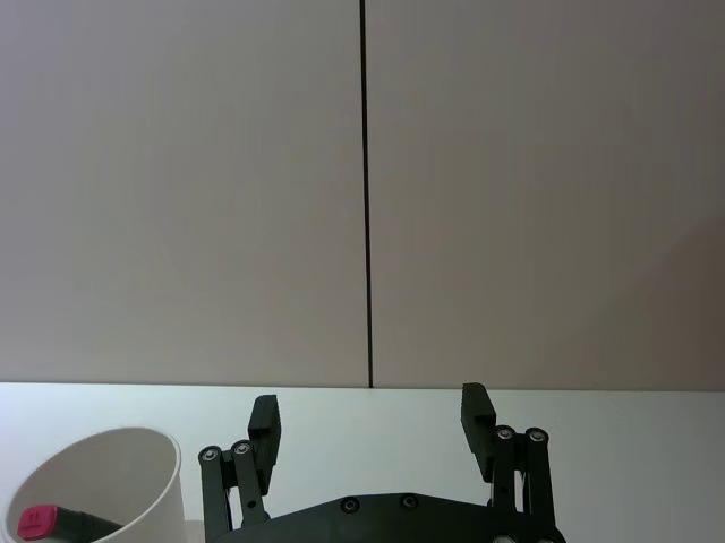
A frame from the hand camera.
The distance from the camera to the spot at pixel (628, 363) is forty-six centimetres.
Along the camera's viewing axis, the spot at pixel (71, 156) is forty centimetres out.
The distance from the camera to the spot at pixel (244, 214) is forty-two centimetres.
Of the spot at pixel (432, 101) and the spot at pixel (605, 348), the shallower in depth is the spot at pixel (432, 101).
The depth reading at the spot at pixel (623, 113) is thirty-six centimetres.
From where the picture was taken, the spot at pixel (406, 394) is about forty-eight centimetres away.
